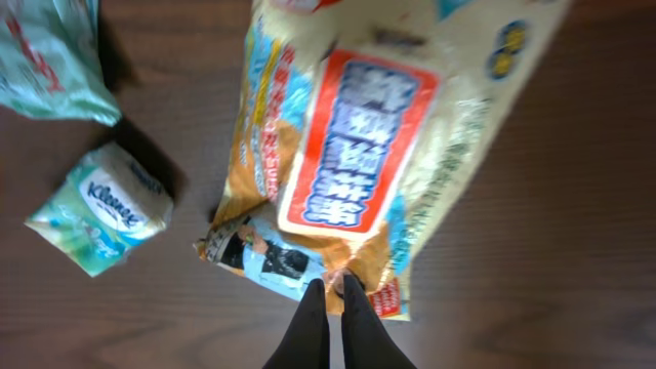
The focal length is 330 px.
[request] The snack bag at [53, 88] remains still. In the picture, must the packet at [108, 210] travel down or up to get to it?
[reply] up
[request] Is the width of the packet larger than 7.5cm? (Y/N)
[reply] N
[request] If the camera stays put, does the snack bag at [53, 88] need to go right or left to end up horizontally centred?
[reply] right
